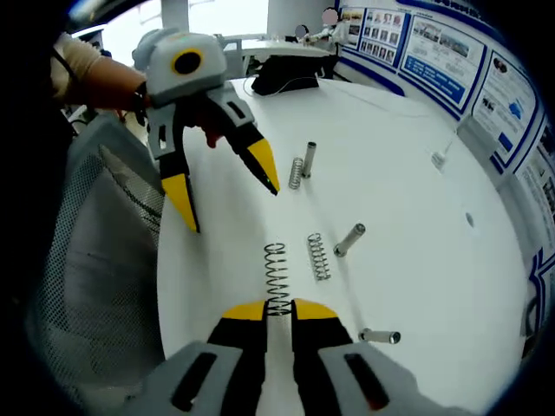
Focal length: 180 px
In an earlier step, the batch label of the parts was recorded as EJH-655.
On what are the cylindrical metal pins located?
On a white tabletop.
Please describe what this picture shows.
The picture shows two grippers with yellow tips above a white tabletop with metal springs and cylindrical pins, with posters on the wall in the background.
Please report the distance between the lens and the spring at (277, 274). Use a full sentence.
The spring at (277, 274) appears at a camera distance of 187 mm.
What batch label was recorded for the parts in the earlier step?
EJH-655
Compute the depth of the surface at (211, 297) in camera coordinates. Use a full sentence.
The image puts the surface at (211, 297) at a depth of 168 mm.
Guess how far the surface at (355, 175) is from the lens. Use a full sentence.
The scene depth at the surface at (355, 175) is 274 mm.
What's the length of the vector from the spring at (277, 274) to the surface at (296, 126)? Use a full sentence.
A straight line from the spring at (277, 274) to the surface at (296, 126) would be 285 mm long.
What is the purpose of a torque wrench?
A torque wrench is used to tighten a fastener to a specified torque.
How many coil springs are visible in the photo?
There are three coil springs visible.
